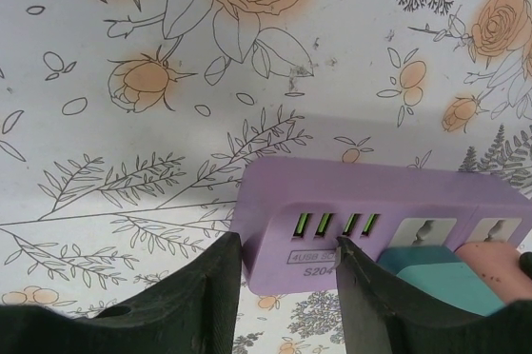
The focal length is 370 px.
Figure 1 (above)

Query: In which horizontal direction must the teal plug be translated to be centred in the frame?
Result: left
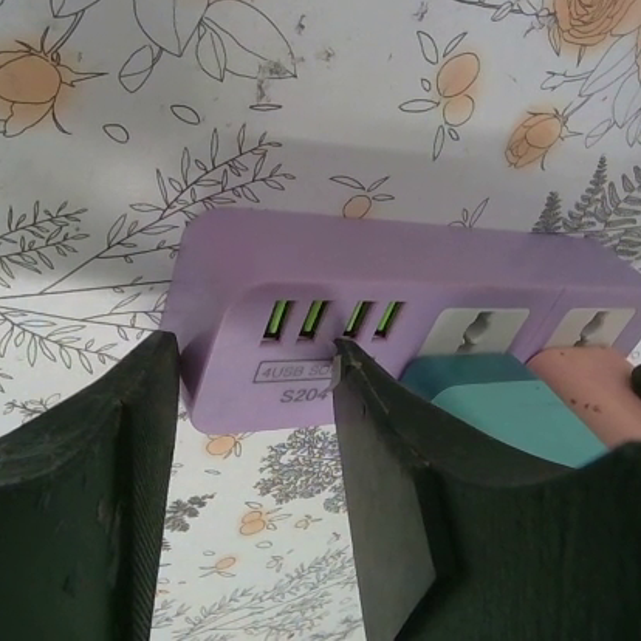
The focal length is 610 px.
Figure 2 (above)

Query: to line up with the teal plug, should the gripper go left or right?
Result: right
